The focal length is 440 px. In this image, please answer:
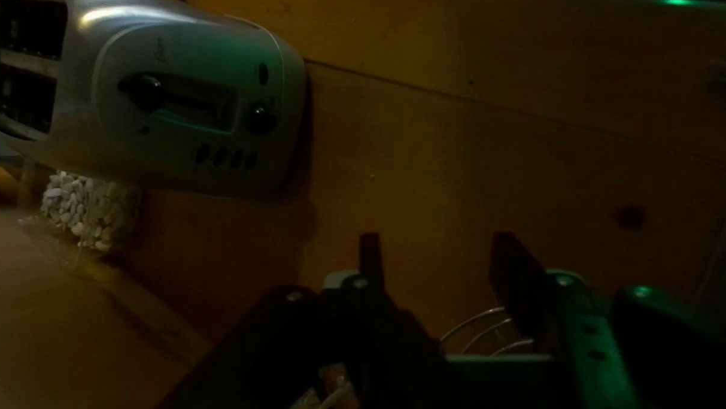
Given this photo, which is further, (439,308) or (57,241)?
(57,241)

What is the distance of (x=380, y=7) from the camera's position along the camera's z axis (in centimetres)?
36.4

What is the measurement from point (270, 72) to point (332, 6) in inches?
3.58

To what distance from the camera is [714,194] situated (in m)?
0.245

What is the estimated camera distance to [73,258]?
51.4cm

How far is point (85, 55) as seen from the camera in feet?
0.892

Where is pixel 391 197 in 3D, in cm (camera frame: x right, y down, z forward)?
(2.3, -0.6, 35.7)

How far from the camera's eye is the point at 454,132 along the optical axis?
32.8 cm

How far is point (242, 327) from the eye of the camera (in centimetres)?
10.7

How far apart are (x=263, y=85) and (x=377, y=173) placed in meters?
0.116

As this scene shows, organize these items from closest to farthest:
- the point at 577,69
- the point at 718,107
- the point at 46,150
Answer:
the point at 718,107
the point at 577,69
the point at 46,150

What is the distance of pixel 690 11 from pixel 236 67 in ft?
0.957

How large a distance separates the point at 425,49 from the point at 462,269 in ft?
0.560

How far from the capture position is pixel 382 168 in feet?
1.186

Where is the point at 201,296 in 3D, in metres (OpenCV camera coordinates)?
(-0.180, 0.102, 0.486)

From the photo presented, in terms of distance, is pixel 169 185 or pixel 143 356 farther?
pixel 143 356

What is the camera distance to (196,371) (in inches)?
3.53
